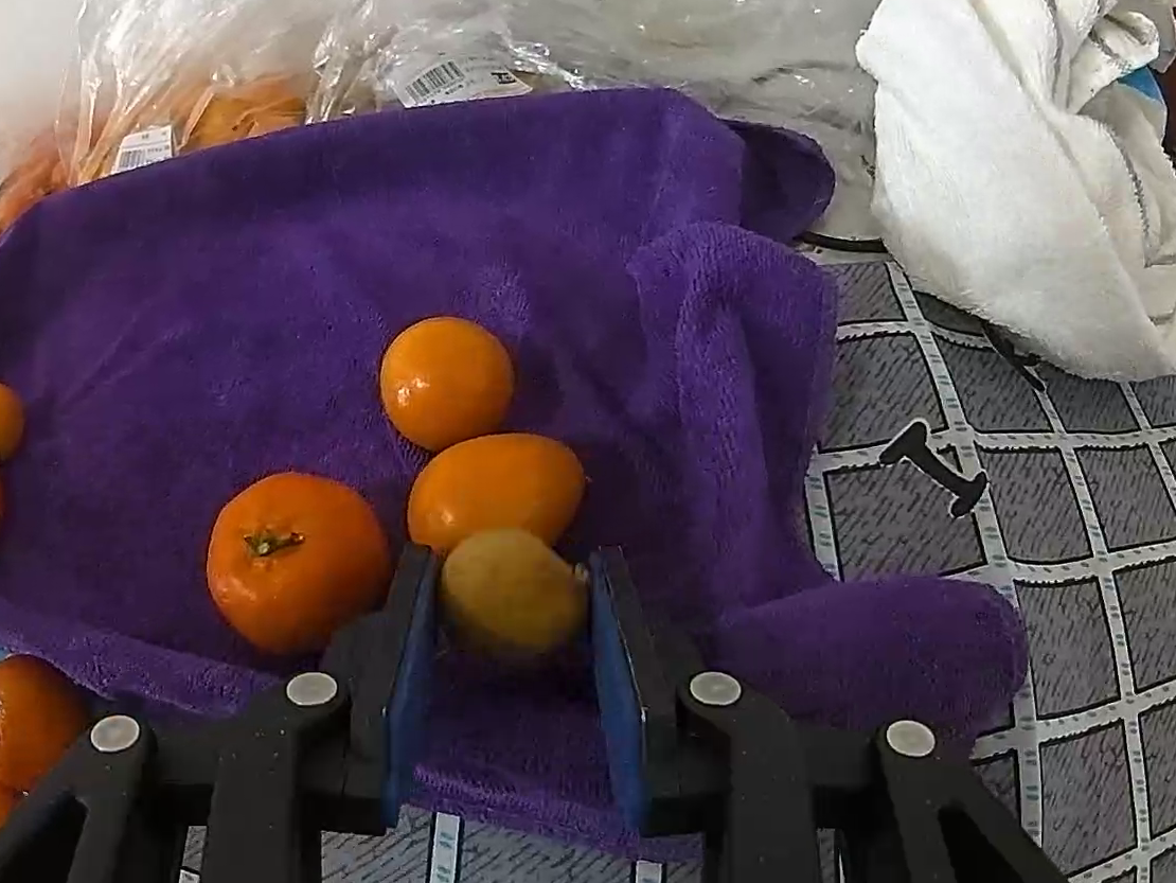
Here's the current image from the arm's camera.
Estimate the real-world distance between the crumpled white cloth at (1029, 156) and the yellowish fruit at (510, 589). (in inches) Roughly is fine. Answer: 7 in
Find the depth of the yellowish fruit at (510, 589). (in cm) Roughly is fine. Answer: 10 cm
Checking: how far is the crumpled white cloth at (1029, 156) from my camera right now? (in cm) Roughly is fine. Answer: 13 cm
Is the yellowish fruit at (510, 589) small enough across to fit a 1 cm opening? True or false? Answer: False
